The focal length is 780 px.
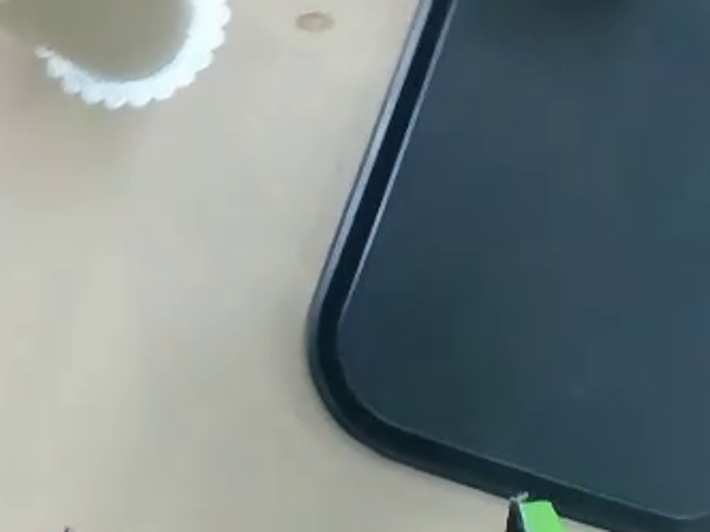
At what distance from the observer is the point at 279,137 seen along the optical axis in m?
0.351

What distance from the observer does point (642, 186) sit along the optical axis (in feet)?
1.174

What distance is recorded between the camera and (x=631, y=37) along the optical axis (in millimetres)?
358

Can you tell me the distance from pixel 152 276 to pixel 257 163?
0.071 m

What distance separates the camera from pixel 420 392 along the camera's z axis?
35.2 cm

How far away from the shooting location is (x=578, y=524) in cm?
35.9

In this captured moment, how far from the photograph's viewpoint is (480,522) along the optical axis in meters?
0.357

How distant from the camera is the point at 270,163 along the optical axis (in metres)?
0.351

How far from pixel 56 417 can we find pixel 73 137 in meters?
0.134

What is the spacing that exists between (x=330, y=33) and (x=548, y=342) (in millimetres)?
177

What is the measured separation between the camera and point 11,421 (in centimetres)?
34.6

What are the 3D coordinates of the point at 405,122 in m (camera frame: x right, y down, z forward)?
(0.023, -0.066, 0.351)

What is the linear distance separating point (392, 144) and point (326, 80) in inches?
1.70

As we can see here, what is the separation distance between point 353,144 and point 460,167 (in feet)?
0.165

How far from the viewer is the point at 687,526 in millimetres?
355

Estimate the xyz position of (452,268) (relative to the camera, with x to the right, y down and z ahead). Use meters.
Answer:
(0.045, 0.001, 0.353)

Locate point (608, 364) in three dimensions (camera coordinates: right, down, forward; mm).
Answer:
(122, 47, 357)

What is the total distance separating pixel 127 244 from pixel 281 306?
3.04 inches
